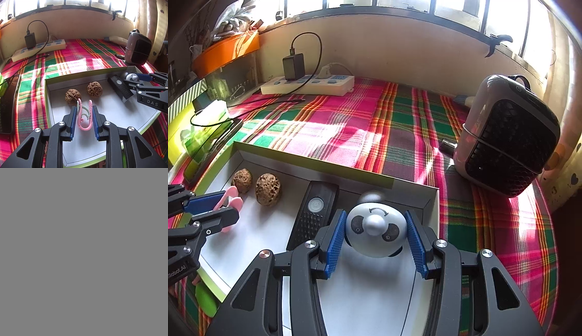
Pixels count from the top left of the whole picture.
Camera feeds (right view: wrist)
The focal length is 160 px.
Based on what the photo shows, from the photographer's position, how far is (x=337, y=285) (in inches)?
3.85

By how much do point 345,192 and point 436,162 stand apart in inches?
4.73

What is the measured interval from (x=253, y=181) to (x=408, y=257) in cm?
18.1

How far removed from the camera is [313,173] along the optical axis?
0.466 feet

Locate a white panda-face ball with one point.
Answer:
(375, 230)

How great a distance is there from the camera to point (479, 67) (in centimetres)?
27.0

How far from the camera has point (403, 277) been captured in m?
0.105

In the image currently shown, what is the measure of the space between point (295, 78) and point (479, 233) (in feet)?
1.478

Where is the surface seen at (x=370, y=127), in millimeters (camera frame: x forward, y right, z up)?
(227, -5, 68)

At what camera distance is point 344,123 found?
0.739 ft

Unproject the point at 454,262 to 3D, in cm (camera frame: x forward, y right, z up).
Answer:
(6.1, 3.9, -4.3)

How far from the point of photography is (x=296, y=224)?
4.12 inches

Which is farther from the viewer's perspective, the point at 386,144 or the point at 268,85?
the point at 268,85

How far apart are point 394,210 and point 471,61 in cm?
41.4

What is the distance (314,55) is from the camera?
1.095 feet

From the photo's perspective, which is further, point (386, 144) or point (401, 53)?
point (401, 53)

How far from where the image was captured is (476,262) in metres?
0.063

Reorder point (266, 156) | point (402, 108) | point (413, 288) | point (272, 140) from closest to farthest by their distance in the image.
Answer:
point (413, 288), point (266, 156), point (272, 140), point (402, 108)
